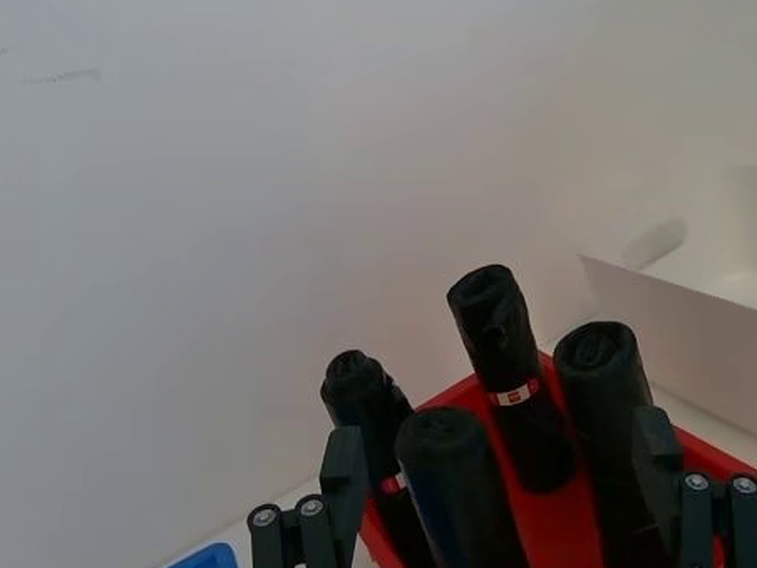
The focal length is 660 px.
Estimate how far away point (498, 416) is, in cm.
42.7
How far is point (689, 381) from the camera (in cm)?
47.8
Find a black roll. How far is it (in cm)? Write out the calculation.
Pixel: (486, 299)
Endpoints: (486, 390), (541, 369)
Size in pixels = sqrt((541 - 486)^2 + (390 - 369)^2) = 59 px
True size ≈ 3.7 cm
Distance from the camera = focal length * true size / size in pixels = 660 * 3.7 / 59 = 41.4 cm
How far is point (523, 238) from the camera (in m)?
0.601
